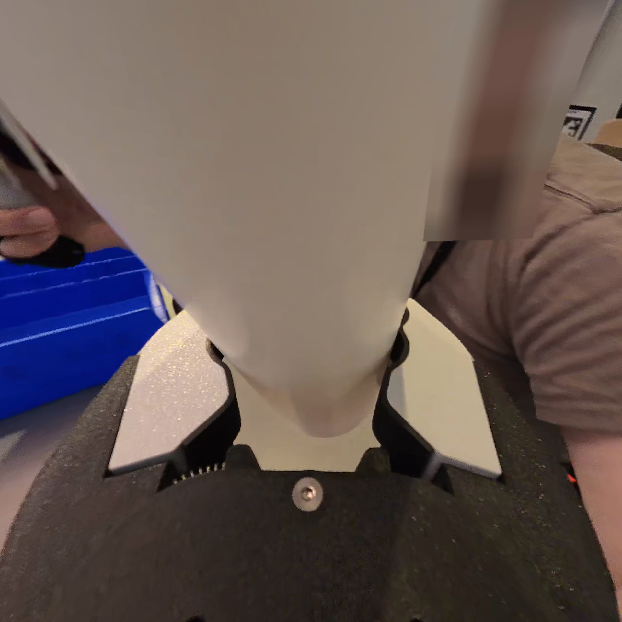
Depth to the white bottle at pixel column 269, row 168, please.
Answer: 3.8 cm
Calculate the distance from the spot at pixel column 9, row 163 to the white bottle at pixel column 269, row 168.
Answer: 23.6 cm
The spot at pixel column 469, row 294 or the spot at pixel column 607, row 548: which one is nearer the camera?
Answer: the spot at pixel column 607, row 548
